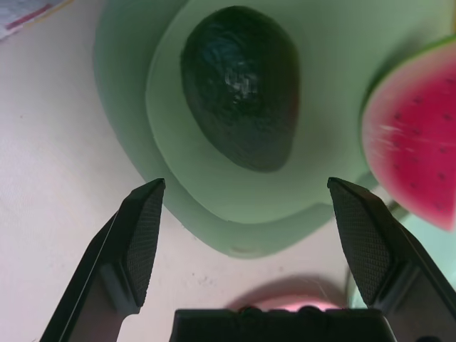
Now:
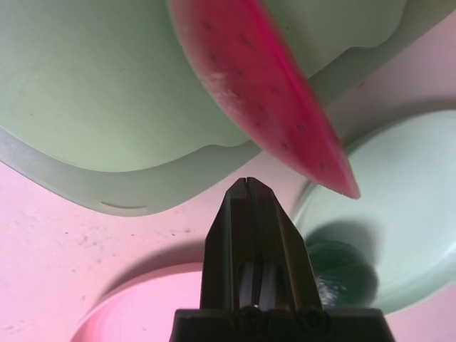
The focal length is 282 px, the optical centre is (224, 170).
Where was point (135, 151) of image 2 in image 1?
[264, 210]
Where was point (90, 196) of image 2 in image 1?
[220, 243]
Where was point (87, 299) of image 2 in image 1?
hidden
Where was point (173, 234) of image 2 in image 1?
[270, 273]
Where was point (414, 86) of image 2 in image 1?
hidden
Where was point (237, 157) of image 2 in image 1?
[329, 214]
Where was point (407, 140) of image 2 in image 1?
hidden
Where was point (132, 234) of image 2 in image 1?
[241, 274]
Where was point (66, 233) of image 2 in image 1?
[191, 274]
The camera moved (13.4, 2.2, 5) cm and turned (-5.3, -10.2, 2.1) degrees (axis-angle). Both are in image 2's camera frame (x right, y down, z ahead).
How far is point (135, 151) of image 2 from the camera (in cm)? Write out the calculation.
Match in image 1: (264, 210)
Lens distortion: small
Without the rotation = (264, 210) rotated by (5.3, 10.2, -2.1) degrees = (318, 182)
Parallax in x = 318 − 135 = 183 px
Pixels from centre = 318 − 224 = 94 px
Depth = (focal length × move right − pixels from centre × move ahead) ÷ parallax = (282 × 13.4 − 94 × 5) ÷ 183 = (3778.8 − 470) ÷ 183 = 3308.8 ÷ 183 = 18.1 cm
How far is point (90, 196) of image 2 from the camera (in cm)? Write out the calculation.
Match in image 1: (220, 243)
Lens distortion: small
Without the rotation = (220, 243) rotated by (5.3, 10.2, -2.1) degrees = (272, 216)
Parallax in x = 272 − 90 = 182 px
Pixels from centre = 272 − 224 = 48 px
Depth = (focal length × move right − pixels from centre × move ahead) ÷ parallax = (282 × 13.4 − 48 × 5) ÷ 182 = (3778.8 − 240) ÷ 182 = 3538.8 ÷ 182 = 19.4 cm
